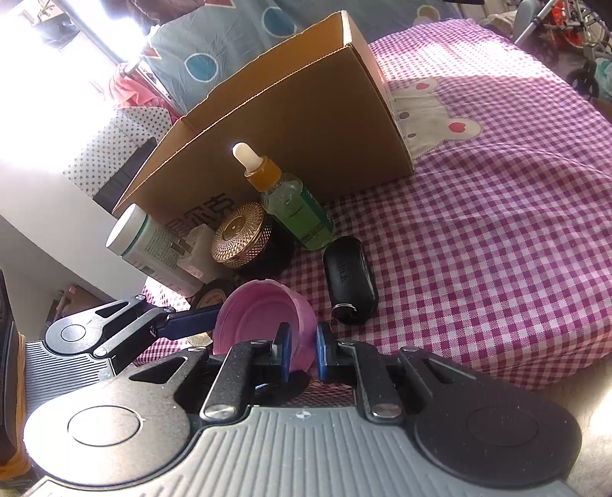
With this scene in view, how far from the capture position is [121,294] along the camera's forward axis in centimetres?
86.6

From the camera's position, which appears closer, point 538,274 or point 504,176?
point 538,274

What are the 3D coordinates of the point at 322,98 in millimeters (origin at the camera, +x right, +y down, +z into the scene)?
(11, -97, 151)

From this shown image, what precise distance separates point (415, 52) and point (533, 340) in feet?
1.34

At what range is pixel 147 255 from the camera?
22.7 cm

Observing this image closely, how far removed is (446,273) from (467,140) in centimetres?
11.5

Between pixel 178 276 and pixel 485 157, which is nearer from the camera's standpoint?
pixel 485 157

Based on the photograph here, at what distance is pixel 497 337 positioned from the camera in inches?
4.30

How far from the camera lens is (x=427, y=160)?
0.625 feet

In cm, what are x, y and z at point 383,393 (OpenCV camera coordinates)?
(2.0, 3.2, 6.3)

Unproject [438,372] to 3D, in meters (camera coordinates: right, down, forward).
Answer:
(0.040, 0.033, 0.073)

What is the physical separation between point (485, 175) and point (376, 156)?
78 mm

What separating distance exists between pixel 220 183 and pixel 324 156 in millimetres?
89

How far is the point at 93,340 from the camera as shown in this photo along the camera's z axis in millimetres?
126

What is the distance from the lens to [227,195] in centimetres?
23.2

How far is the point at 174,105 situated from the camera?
1500mm

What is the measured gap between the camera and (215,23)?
106.3 centimetres

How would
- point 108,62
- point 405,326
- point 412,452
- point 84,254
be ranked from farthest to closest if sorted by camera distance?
point 108,62, point 84,254, point 405,326, point 412,452

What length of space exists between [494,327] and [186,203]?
0.26m

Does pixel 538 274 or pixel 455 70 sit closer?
pixel 538 274

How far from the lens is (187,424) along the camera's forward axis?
0.165ft

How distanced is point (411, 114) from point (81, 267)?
1.00 metres

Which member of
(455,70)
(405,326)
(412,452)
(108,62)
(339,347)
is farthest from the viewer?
(108,62)
